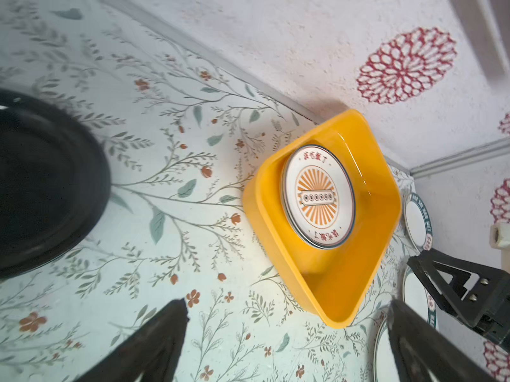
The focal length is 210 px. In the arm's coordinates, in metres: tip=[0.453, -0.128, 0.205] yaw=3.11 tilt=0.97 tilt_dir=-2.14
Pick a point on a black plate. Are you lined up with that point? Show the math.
Black plate: pixel (41, 198)
Where the gripper would land if it went straight down: (177, 284)
Offset right in the image: about -0.125 m
Offset up in the image: about 0.073 m
Image right, in the arm's axes = (cos(yaw), sin(yaw)) = (cos(3.11), sin(3.11)) = (-1.000, 0.032)
Image up, in the arm's axes = (-sin(yaw), cos(yaw)) = (-0.032, -1.000)
Move = offset right * image right + offset up * image up = -0.125 * (-1.000, 0.032) + 0.073 * (-0.032, -1.000) = (0.123, -0.077) m
New position = tip + move = (0.453, -0.128) + (0.123, -0.077) = (0.576, -0.205) m
Distance to move = sqrt(0.123^2 + (-0.077)^2) = 0.145 m
Lined up (within 0.02 m)? 0.145 >= 0.02, so no
